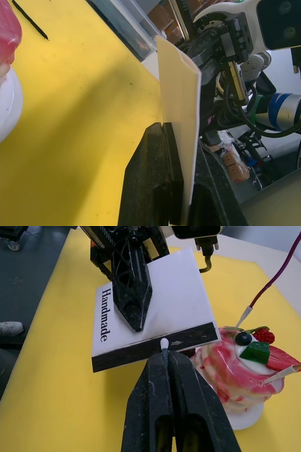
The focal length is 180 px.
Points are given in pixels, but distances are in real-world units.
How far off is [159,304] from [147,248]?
0.204 feet

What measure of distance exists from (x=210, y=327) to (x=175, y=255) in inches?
2.90

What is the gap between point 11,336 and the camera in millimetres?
889

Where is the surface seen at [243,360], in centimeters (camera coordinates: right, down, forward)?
(9.0, 2.1, 17.6)

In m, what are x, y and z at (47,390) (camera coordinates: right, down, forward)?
(-0.097, 0.049, 0.173)

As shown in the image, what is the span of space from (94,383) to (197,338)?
4.83 inches

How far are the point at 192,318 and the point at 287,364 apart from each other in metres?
0.117

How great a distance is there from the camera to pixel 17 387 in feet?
0.554

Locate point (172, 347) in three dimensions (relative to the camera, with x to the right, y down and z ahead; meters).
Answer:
(0.014, 0.006, 0.119)

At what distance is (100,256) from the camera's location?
17.0 cm

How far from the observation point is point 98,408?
0.578 feet

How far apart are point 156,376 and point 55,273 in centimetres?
27.1

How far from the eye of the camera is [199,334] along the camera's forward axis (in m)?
0.117

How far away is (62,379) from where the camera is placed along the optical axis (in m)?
0.183

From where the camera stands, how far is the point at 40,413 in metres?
0.161

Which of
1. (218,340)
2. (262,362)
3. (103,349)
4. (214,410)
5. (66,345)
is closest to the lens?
(214,410)

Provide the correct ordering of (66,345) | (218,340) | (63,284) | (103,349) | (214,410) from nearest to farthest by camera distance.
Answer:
(214,410)
(218,340)
(103,349)
(66,345)
(63,284)

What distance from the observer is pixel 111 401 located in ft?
0.603

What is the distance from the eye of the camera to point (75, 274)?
0.923 feet

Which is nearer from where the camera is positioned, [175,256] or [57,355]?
[175,256]

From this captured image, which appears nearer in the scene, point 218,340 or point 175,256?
point 218,340
